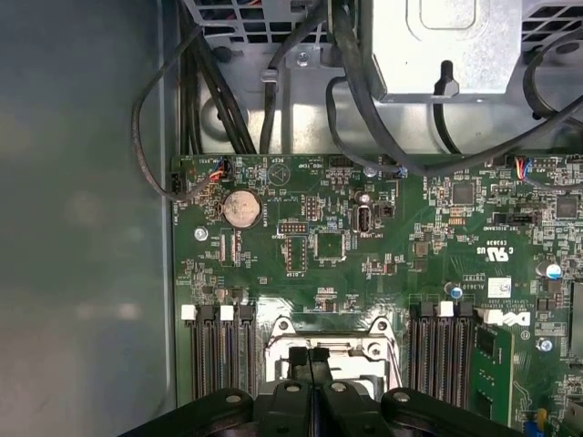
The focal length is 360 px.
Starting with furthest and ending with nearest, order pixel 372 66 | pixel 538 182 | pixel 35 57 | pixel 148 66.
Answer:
pixel 538 182 → pixel 148 66 → pixel 372 66 → pixel 35 57

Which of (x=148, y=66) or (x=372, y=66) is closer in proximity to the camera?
(x=372, y=66)

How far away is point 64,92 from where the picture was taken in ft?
0.37

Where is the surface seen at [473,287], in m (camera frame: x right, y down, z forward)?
(0.104, 0.037, 0.204)

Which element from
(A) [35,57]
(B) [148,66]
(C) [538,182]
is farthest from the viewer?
(C) [538,182]

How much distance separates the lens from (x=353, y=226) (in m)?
0.20

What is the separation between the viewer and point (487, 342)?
18.7 cm

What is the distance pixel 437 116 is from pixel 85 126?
6.90 inches

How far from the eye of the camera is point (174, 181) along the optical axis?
7.68 inches

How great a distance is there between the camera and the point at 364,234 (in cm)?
20.3

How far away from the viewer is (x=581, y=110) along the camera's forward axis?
0.650 feet

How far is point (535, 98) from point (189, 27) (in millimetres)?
182

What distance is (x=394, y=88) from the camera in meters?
0.12

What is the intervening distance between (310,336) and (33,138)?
0.520 feet

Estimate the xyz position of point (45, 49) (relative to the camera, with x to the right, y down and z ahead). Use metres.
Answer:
(-0.071, -0.050, 0.104)

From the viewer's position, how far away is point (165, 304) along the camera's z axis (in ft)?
0.66

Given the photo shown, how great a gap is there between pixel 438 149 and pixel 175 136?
15.5 cm

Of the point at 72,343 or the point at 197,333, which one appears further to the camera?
the point at 197,333

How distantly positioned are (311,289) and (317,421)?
3.80 inches

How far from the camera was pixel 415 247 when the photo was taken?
0.659 feet

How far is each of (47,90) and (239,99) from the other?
0.12m

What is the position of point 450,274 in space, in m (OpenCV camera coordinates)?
(0.091, 0.029, 0.203)

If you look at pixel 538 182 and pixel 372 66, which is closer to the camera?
pixel 372 66
